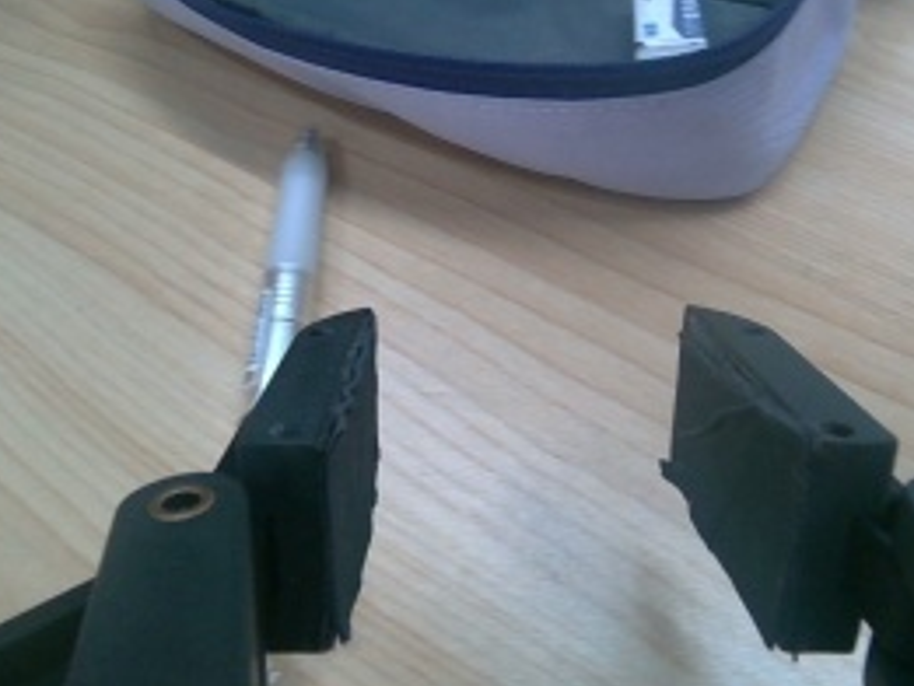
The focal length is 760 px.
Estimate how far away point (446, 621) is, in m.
0.127
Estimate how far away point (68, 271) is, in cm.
18.7
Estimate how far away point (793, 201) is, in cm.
17.7
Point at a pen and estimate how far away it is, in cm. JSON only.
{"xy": [285, 267], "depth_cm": 16.7}
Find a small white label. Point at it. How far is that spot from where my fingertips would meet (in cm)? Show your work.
Where the fingertips would meet: pixel (524, 369), depth ≈ 11.2 cm
Small white label: pixel (663, 8), depth ≈ 19.8 cm
Forward = object depth - fingertip depth = 19.8 - 11.2 = 8.6 cm
Right of the fingertips ≈ 4.3 cm
Down from the fingertips ≈ -8.9 cm
Distance = √(forward² + right² + down²) = √(8.6² + 4.3² + (-8.9)²) = 13.1 cm
